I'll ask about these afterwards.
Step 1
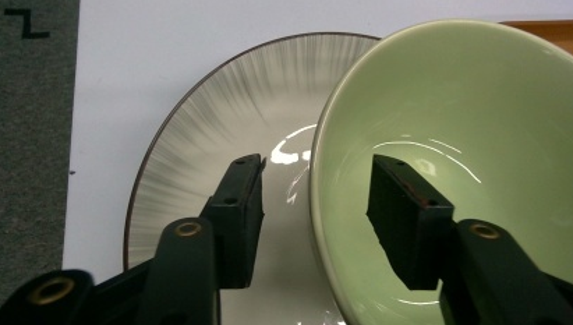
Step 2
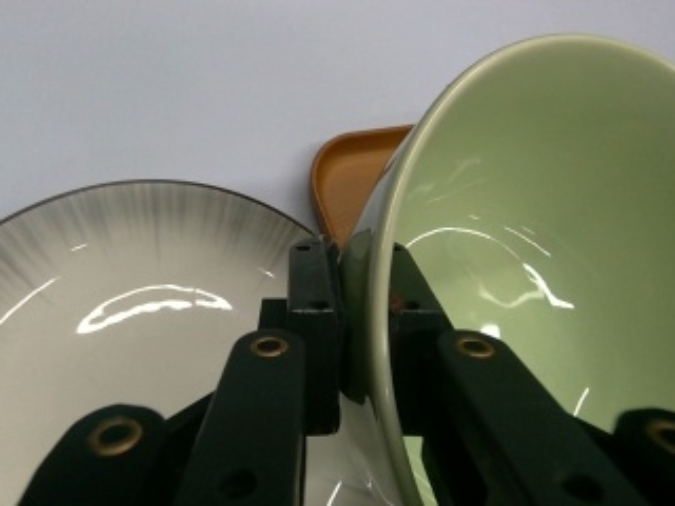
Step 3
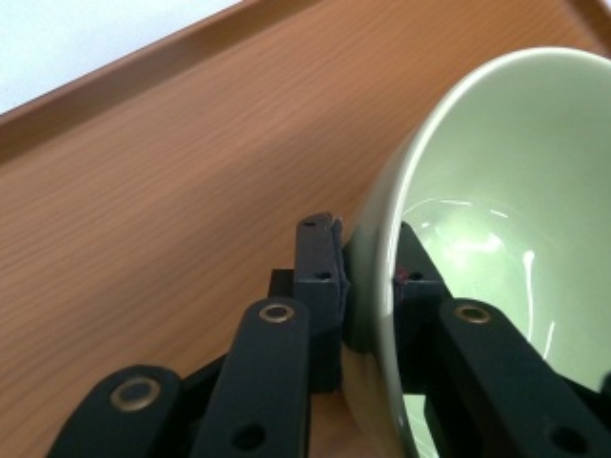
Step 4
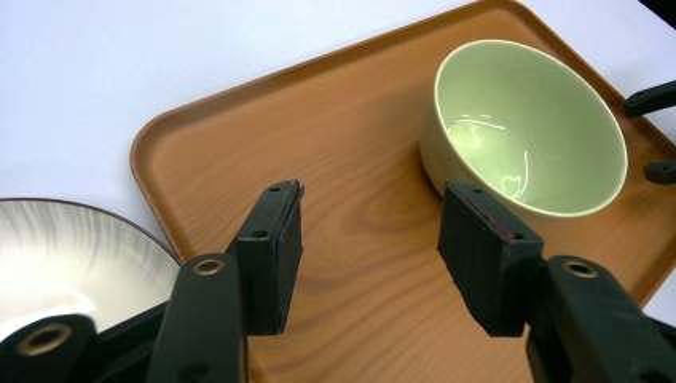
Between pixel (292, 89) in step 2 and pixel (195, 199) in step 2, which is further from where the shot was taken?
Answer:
pixel (292, 89) in step 2
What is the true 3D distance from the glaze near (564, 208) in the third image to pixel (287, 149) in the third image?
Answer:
around 4.1 in
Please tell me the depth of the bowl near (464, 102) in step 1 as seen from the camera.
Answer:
around 5.1 in
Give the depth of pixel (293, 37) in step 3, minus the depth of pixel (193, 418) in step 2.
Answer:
4.0 in
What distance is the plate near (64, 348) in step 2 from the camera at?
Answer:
around 6.6 in
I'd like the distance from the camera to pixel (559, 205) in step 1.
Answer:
around 4.8 in
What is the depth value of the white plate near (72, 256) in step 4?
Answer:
around 6.6 in
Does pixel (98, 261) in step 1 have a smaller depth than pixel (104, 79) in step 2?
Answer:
yes
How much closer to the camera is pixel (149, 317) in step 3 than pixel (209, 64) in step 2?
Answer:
4.5 in
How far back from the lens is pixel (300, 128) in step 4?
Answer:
around 9.4 in
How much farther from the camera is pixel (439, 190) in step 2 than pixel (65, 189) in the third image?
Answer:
0.9 in
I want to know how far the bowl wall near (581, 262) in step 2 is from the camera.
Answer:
around 6.8 in
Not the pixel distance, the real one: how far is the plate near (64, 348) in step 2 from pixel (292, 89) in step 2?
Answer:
around 6.9 in
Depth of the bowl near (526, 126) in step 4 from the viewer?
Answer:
around 9.9 in
